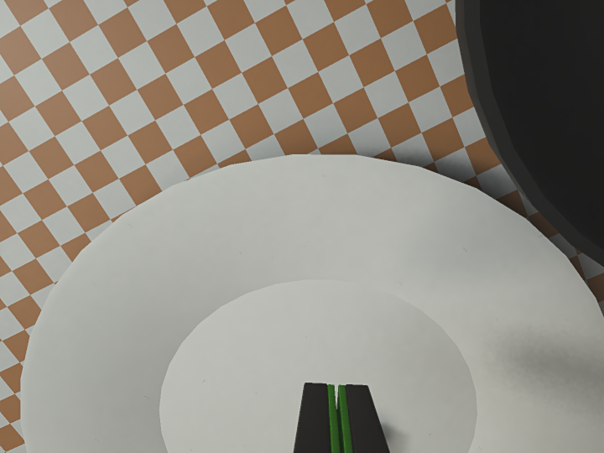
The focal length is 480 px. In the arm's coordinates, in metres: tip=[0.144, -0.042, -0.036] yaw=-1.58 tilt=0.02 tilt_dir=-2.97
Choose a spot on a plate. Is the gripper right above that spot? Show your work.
Plate: at (319, 303)
Spot straight below the gripper: (326, 315)
Offset right in the image ≈ -0.003 m
Offset up in the image ≈ 0.005 m
Image right, in the arm's axes = (cos(yaw), sin(yaw)) = (cos(-1.58), sin(-1.58)) = (-0.009, -1.000)
Image up, in the arm's axes = (-sin(yaw), cos(yaw)) = (1.000, -0.009)
Move = offset right × image right + offset up × image up = -0.003 × (-0.009, -1.000) + 0.005 × (1.000, -0.009) = (0.005, 0.003) m
Goal = tip + move = (0.144, -0.042) + (0.005, 0.003) = (0.149, -0.039) m
Distance to move = √(0.005² + 0.003²) = 0.006 m
Lined up (within 0.02 m)? 0.006 < 0.02, so yes
